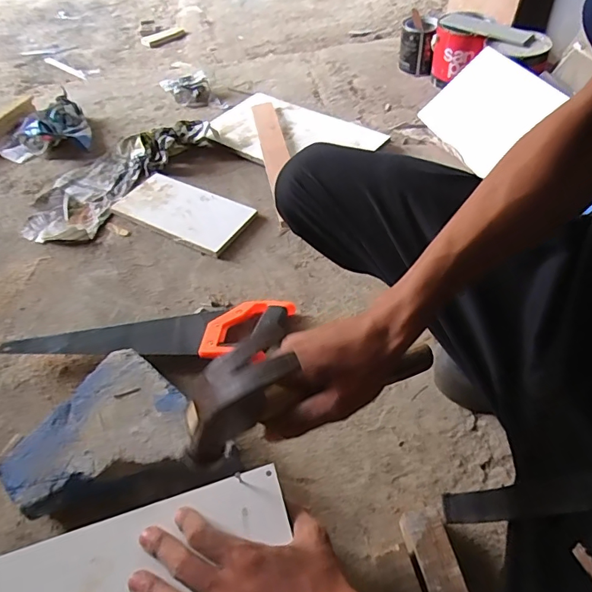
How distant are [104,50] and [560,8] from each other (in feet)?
4.581

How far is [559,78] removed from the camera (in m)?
0.961

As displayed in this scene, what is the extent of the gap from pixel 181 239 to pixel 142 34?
44.60 inches

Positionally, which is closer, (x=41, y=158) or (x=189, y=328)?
(x=189, y=328)

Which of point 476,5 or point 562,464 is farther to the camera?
point 476,5

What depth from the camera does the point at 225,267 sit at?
85.1 centimetres

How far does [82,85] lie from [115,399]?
42.72 inches

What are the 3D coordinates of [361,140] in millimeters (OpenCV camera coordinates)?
(149, -353, 998)

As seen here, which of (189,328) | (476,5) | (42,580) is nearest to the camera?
(42,580)

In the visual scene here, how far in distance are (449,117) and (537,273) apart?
784mm

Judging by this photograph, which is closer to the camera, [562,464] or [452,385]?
[562,464]

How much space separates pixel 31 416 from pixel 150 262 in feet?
1.020

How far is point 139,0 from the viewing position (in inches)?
72.30

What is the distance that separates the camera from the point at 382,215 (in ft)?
1.612

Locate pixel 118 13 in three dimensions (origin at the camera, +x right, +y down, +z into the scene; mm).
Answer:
(-690, -1105, 1751)

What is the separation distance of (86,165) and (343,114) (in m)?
0.631

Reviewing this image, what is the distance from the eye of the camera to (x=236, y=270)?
84.0 centimetres

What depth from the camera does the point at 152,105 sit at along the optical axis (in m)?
1.219

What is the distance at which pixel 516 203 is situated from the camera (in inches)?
13.17

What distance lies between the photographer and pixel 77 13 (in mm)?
1767

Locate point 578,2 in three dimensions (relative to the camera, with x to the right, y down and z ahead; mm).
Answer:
(697, -725, 1022)

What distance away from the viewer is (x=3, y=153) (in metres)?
1.115

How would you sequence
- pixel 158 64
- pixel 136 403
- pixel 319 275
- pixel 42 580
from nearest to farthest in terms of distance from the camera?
pixel 42 580
pixel 136 403
pixel 319 275
pixel 158 64
